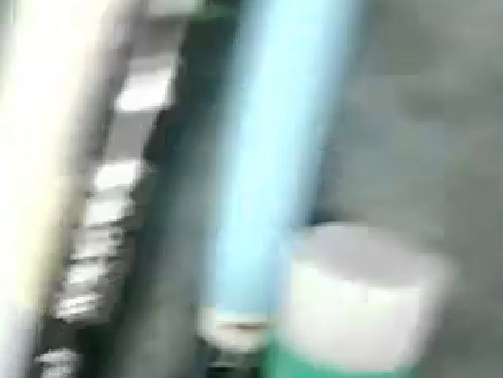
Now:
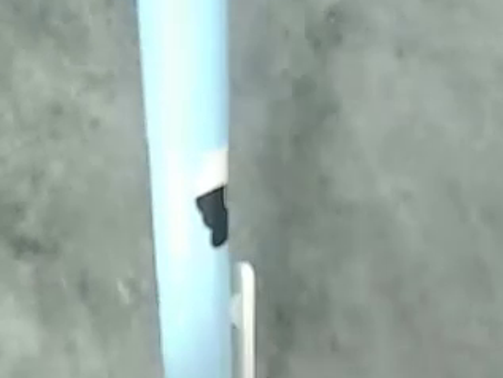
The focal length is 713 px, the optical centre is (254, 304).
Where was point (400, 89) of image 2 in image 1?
out of view
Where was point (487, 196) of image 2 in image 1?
out of view
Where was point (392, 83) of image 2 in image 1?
out of view
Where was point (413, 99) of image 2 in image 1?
out of view
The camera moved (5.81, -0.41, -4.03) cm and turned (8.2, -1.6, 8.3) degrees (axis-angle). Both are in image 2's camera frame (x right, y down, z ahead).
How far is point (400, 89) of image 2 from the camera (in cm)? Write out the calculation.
In image 1: out of view, so can't triangulate
Estimated depth: about 12.5 cm
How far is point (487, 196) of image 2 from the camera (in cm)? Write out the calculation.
In image 1: out of view, so can't triangulate
Estimated depth: about 13.2 cm
